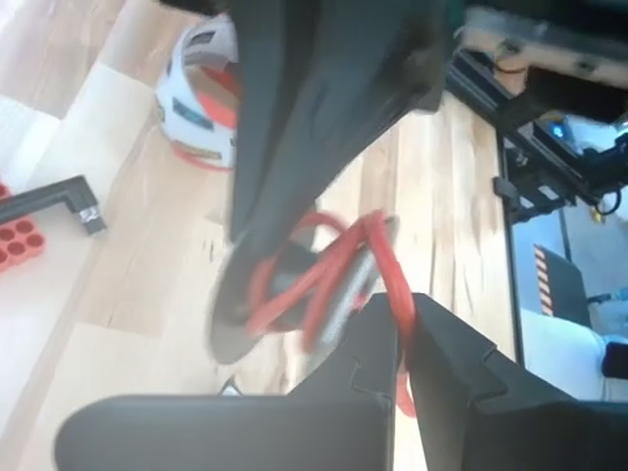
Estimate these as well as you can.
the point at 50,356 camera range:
0.219 m.
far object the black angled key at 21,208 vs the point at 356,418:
The black angled key at 21,208.
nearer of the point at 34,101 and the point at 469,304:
The point at 34,101.
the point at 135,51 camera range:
0.300 m.
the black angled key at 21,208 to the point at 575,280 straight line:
2.578 m.
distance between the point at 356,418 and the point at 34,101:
0.287 m.
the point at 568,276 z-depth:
2.189 m.
